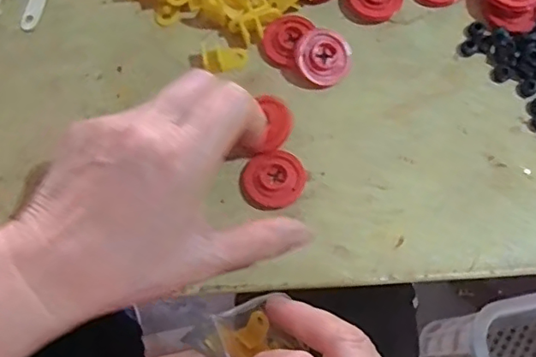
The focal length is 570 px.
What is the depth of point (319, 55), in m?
0.323
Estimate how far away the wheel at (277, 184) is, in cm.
30.8
